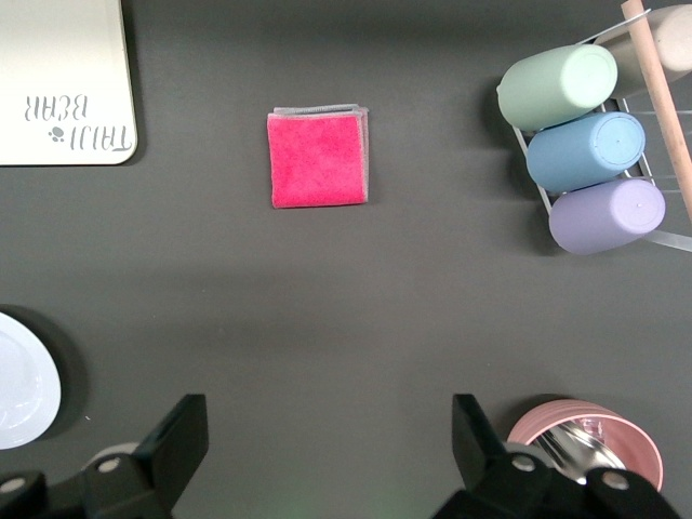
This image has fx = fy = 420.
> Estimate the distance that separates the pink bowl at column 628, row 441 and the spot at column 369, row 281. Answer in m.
Estimated: 0.404 m.
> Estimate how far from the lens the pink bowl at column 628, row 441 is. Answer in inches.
Its depth is about 21.6 in.
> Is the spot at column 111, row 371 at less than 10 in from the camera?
No
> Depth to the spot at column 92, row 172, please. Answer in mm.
Close to 541 mm.
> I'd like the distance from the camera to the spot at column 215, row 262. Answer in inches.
Estimated at 22.2 in.
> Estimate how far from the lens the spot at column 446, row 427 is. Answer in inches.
The camera is 24.0 in from the spot at column 446, row 427.
